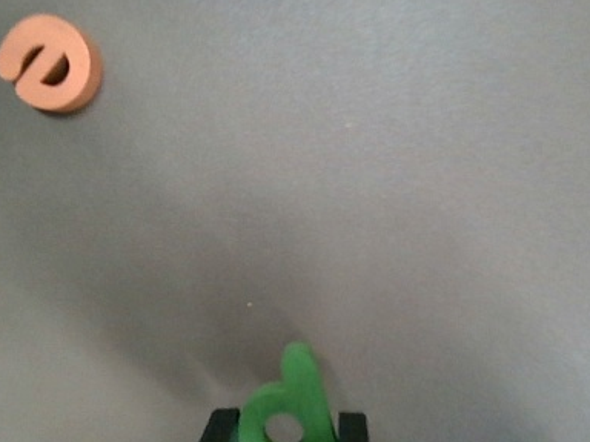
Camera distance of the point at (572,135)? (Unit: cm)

Around 16.8 cm.

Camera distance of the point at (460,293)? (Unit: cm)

Around 17.5 cm.

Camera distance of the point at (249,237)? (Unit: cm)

Around 17.9 cm.

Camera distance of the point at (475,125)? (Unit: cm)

Around 17.0 cm.

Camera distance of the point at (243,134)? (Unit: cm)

Around 17.6 cm.

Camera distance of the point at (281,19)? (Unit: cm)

Around 17.2 cm.

